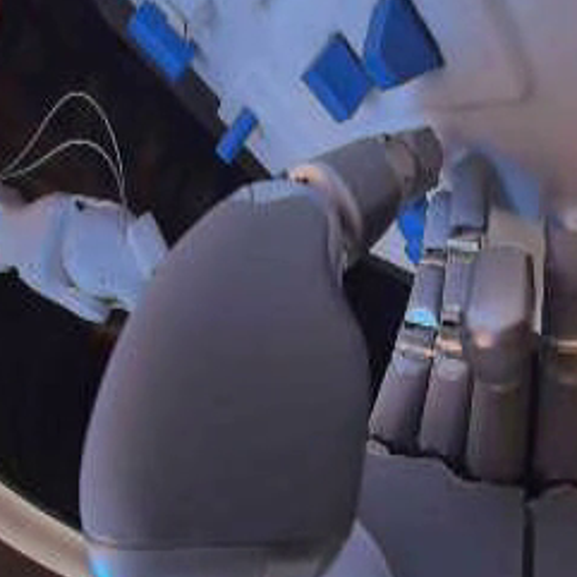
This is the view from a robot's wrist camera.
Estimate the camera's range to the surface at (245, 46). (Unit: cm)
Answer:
17.9
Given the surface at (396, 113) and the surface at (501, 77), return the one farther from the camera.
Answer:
surface at (396, 113)
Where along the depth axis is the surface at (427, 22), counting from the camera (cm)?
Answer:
6.8
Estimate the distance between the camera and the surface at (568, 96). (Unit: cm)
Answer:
5.5
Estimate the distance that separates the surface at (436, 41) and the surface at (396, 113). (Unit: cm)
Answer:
4.3
